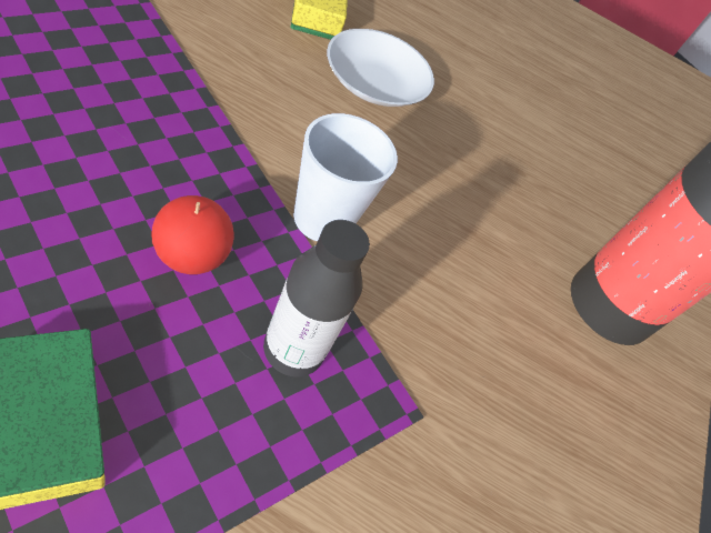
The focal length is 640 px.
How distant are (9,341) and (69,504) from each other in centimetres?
10.7

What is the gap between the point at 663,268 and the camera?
51.3cm

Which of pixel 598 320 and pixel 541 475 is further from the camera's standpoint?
pixel 598 320

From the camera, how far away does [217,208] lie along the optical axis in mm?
477

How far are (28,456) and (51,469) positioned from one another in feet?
0.05

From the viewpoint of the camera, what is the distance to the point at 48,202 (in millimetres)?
497

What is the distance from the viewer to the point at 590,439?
523mm

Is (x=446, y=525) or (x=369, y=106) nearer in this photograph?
(x=446, y=525)

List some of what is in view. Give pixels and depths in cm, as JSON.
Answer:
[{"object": "bowl", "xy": [380, 68], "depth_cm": 71.5}, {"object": "bottle", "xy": [317, 300], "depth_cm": 39.4}, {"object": "cup", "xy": [347, 159], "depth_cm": 54.7}]

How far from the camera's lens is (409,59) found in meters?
0.72

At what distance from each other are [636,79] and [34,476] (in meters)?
0.85

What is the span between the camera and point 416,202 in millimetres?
618

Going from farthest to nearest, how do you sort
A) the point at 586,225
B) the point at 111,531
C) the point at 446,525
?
1. the point at 586,225
2. the point at 446,525
3. the point at 111,531

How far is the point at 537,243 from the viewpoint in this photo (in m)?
0.64

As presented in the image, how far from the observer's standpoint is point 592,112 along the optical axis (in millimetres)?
797

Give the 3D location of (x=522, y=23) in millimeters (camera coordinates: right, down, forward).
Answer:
(227, -329, 870)

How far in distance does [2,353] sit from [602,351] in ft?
1.57

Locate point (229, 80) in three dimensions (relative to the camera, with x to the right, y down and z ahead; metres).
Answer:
(-0.125, -0.185, 0.638)
